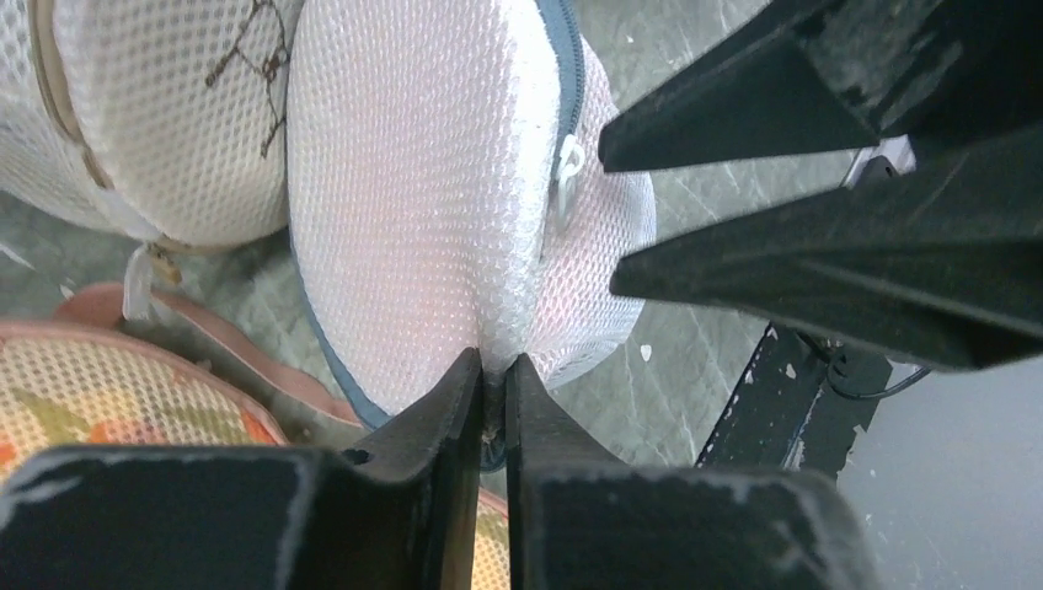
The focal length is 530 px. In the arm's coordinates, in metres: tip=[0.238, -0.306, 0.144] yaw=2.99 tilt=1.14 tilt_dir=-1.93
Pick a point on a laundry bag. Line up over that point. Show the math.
Laundry bag: pixel (465, 221)
Where the gripper would land: (399, 380)
Offset right in the image ≈ -0.018 m, after correcting for the viewing angle (in raw pixels, the point is right of the landing spot)
Offset up in the image ≈ 0.032 m
Image right, in the arm's axes = (cos(yaw), sin(yaw)) = (cos(2.99), sin(2.99)) = (-0.989, 0.151)
Image up, in the arm's axes = (-sin(yaw), cos(yaw)) = (-0.151, -0.989)
Move = offset right × image right + offset up × image up = -0.018 × (-0.989, 0.151) + 0.032 × (-0.151, -0.989) = (0.013, -0.034) m
Target = tip + move = (0.238, -0.306) + (0.013, -0.034) = (0.251, -0.340) m
Distance to move = √(0.013² + (-0.034)²) = 0.036 m
Lined up before moving (within 0.02 m)? 0.036 ≥ 0.02, so no
